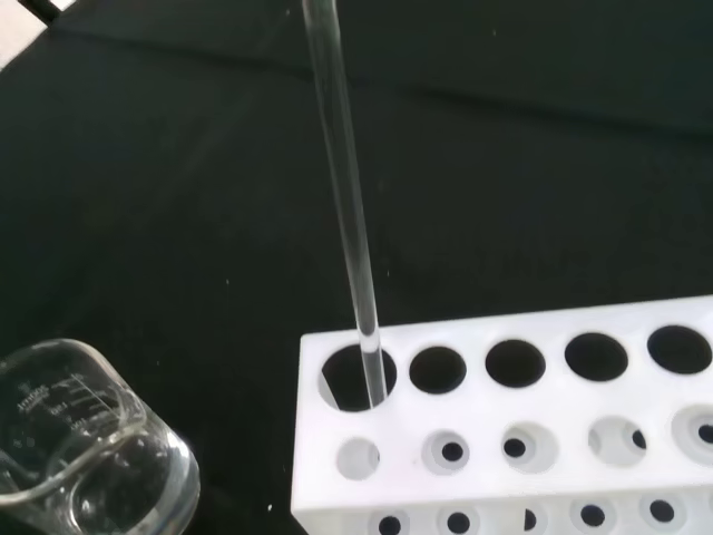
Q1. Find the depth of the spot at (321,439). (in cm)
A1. Maybe 24.7 cm.

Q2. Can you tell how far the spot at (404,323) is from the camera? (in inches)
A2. 14.8 in or so.

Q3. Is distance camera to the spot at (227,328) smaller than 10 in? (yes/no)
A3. No

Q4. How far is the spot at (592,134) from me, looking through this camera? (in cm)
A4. Roughly 43.5 cm from the viewpoint.

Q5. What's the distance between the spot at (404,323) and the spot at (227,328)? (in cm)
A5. The distance is about 10.3 cm.

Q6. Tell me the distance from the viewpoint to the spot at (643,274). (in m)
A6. I'd estimate 0.368 m.

